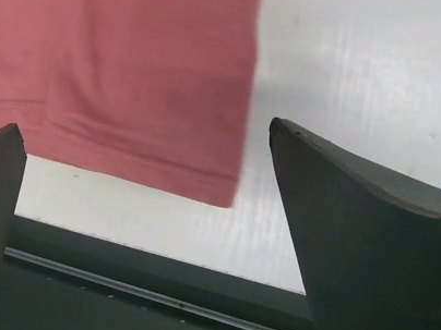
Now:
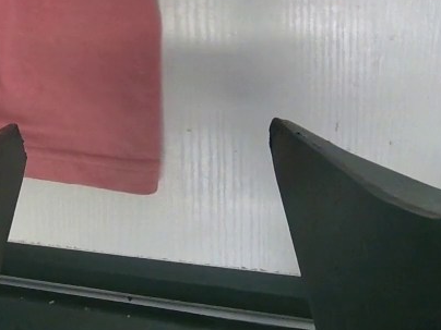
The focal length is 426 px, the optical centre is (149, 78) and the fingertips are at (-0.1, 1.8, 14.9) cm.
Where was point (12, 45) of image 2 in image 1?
[118, 55]
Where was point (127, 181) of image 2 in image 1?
[205, 193]
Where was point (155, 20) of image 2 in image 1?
[253, 51]
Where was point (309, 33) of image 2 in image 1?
[395, 83]
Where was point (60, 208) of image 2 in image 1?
[138, 210]
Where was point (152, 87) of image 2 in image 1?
[240, 111]
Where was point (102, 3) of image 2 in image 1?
[206, 30]
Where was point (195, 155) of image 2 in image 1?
[270, 178]
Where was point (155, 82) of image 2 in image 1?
[244, 107]
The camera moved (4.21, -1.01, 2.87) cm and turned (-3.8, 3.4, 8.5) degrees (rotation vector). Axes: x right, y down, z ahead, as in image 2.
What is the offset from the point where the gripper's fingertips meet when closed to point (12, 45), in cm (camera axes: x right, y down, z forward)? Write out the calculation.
In image 1: (118, 55)
Lens distortion: small
Without the rotation = (118, 55) rotated by (3.8, -3.4, -8.5) degrees = (87, 33)
Disparity in x = 87 - 12 = 75 px
Pixels from centre = 87 - 149 = -62 px
Depth = (focal length * move right - pixels from centre * move ahead) / disparity = (426 * 4.21 - (-62) * 2.87) / 75 = (1793.46 - (-177.94)) / 75 = 1971.4 / 75 = 26.3 cm
Right of the camera = (x - centre x) * depth / focal length = (12 - 149) * 26.3 / 426 = -8.5 cm
Down from the camera = (y - centre y) * depth / focal length = (45 - 78) * 26.3 / 426 = -2.0 cm
Offset = (right, down, depth) - fingertips = (-8.5, -2.0, 26.3) - (-0.1, 1.8, 14.9) = (-8.4, -3.8, 11.4) cm
Would closing now pinch that exact spot? no
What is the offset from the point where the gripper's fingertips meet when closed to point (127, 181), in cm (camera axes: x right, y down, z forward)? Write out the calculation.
In image 1: (205, 193)
Lens distortion: small
Without the rotation = (205, 193) rotated by (3.8, -3.4, -8.5) degrees = (193, 155)
Disparity in x = 193 - 127 = 66 px
Pixels from centre = 193 - 149 = 44 px
Depth = (focal length * move right - pixels from centre * move ahead) / disparity = (426 * 4.21 - 44 * 2.87) / 66 = (1793.46 - 126.28) / 66 = 1667.18 / 66 = 25.3 cm
Right of the camera = (x - centre x) * depth / focal length = (127 - 149) * 25.3 / 426 = -1.3 cm
Down from the camera = (y - centre y) * depth / focal length = (181 - 78) * 25.3 / 426 = 6.1 cm
Offset = (right, down, depth) - fingertips = (-1.3, 6.1, 25.3) - (-0.1, 1.8, 14.9) = (-1.2, 4.3, 10.4) cm
Would closing now pinch that exact spot? no
